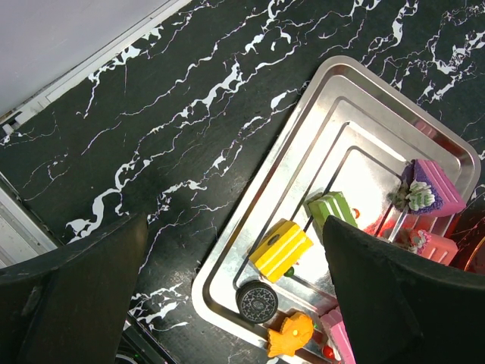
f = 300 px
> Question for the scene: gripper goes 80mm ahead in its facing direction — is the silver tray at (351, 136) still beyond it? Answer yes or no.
Yes.
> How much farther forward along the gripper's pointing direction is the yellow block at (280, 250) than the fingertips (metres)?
0.070
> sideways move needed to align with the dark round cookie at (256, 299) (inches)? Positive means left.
-0.9
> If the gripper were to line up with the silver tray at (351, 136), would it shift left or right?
right
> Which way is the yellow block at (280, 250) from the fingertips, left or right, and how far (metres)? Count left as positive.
-0.048
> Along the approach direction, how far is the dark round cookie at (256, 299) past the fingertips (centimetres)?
3.3
